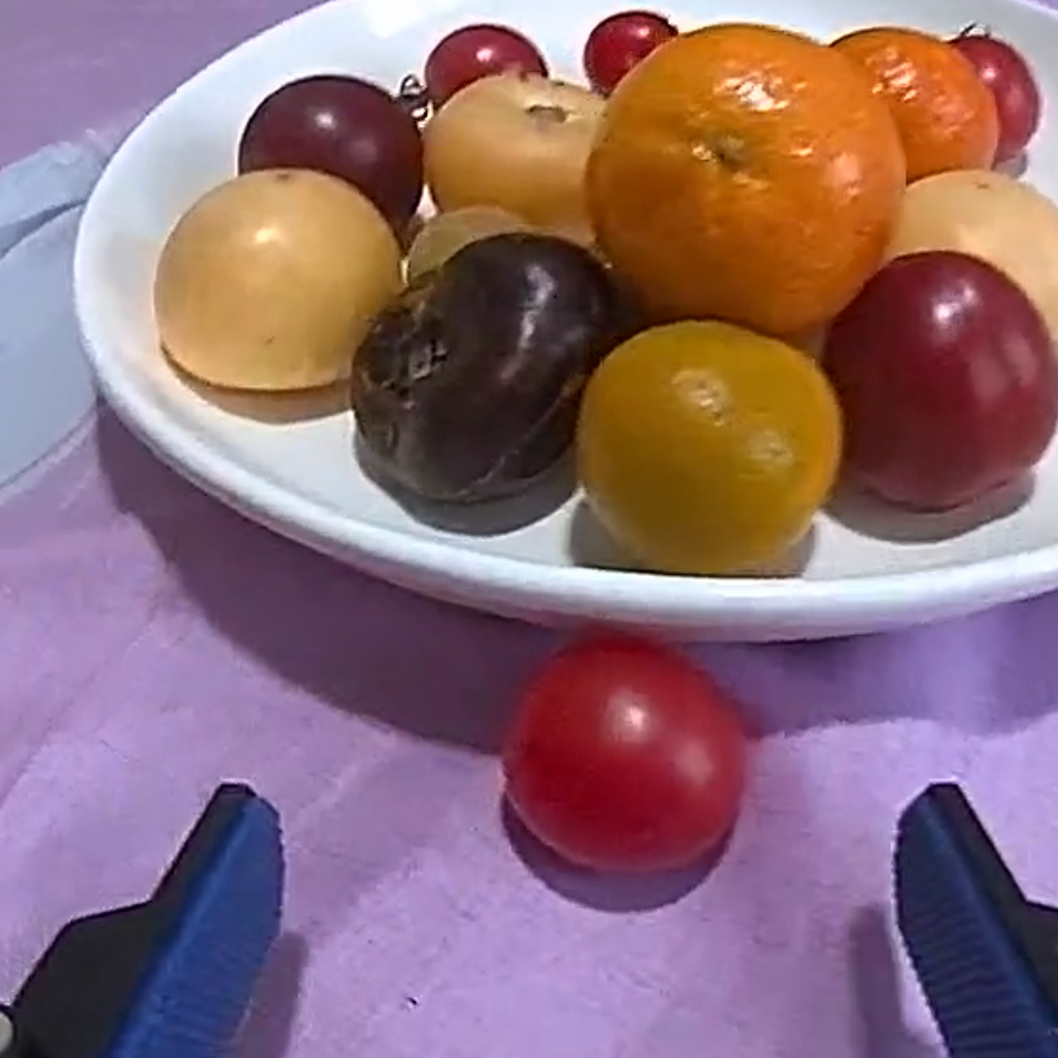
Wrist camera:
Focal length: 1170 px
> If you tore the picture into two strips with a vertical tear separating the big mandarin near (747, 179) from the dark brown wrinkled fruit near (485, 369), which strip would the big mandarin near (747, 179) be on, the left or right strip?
Right
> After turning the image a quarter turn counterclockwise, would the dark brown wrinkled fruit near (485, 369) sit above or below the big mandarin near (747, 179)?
Below
